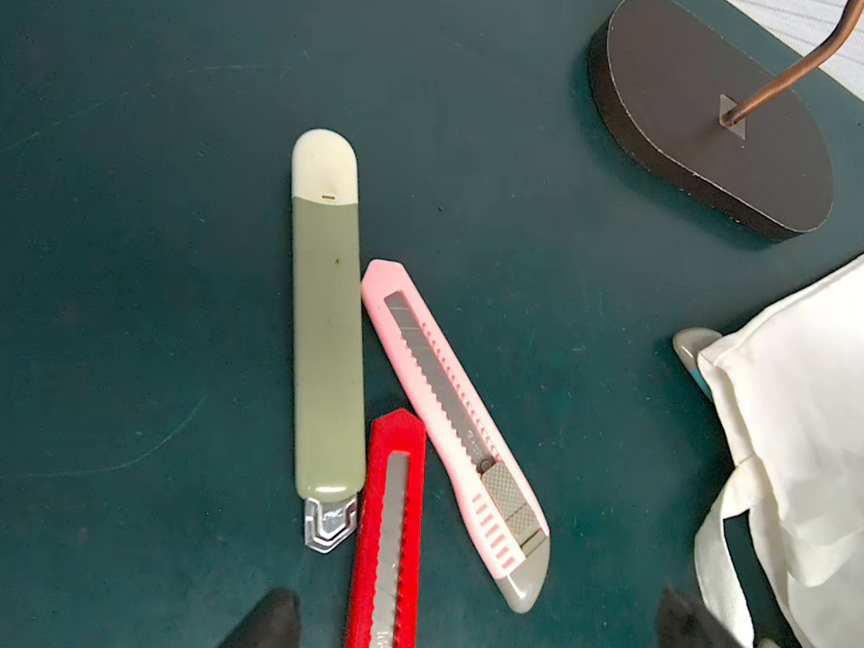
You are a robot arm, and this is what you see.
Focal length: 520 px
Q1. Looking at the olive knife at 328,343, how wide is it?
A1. ~27 mm

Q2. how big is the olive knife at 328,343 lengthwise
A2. ~165 mm

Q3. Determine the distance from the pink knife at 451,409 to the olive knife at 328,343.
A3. ~60 mm

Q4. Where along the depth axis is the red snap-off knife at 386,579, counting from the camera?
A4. ~206 mm

